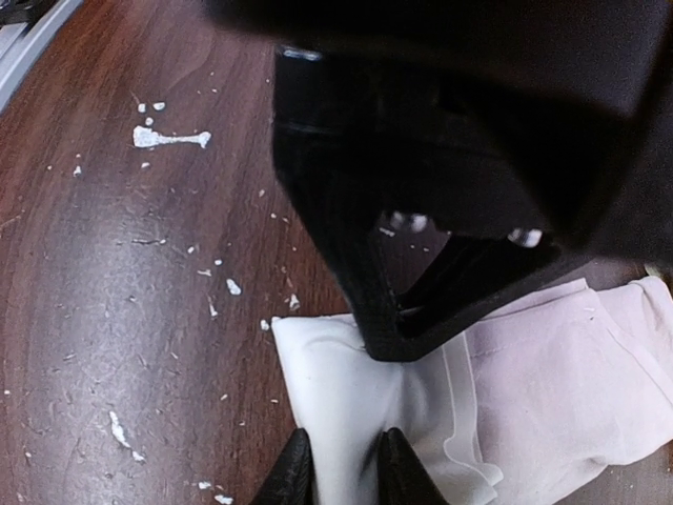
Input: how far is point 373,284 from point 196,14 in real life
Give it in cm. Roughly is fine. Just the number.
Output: 18
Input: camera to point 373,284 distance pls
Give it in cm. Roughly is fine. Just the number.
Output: 7
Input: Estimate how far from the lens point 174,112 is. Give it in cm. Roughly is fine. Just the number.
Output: 13
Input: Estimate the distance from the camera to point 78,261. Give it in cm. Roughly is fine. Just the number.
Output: 10
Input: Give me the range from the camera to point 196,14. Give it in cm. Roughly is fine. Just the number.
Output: 15
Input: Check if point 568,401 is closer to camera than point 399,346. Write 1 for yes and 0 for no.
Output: 0
